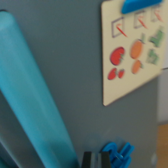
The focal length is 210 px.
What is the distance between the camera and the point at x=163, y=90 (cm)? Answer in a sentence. It's roughly 43.7 centimeters from the lens.
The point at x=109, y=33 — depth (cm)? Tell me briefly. Depth: 13.0 centimeters.
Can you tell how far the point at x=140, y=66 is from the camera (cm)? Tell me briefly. 16.5 centimeters from the camera.
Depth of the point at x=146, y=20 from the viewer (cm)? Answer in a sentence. It's about 14.7 centimeters away.
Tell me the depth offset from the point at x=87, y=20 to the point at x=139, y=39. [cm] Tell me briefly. Around 2.8 centimeters, I think.
